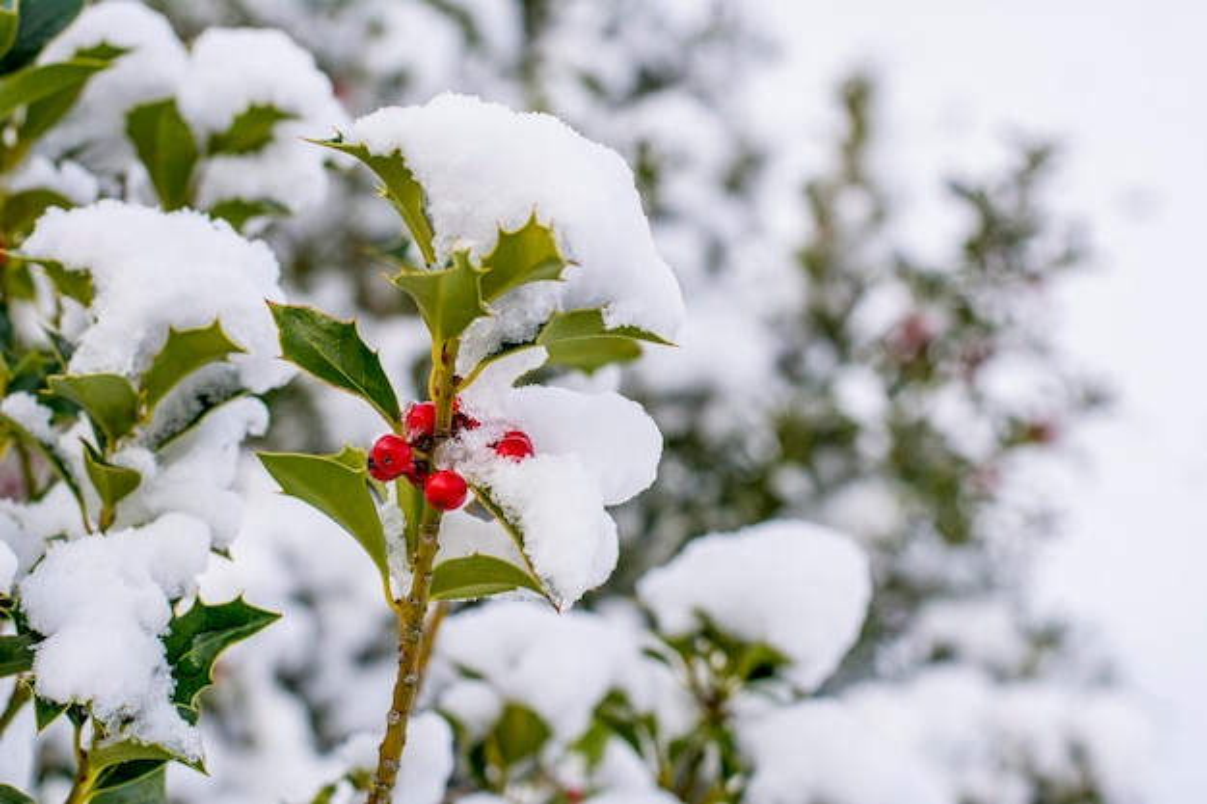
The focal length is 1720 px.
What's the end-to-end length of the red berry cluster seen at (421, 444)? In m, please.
0.04
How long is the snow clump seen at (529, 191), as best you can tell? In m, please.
0.08
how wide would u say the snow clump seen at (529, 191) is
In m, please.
0.06
